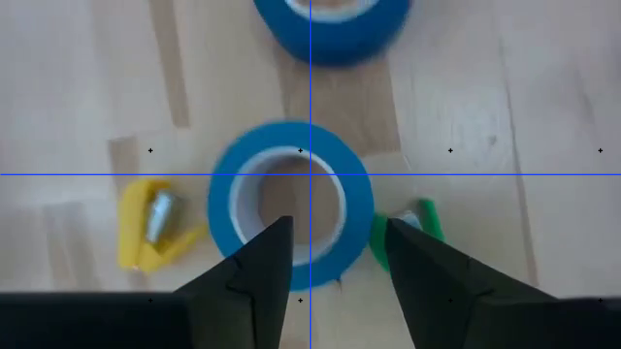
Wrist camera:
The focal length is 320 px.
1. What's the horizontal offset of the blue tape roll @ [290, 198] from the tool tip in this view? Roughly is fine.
Left 0.02 m
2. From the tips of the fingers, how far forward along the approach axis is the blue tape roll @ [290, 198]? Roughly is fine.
0.03 m
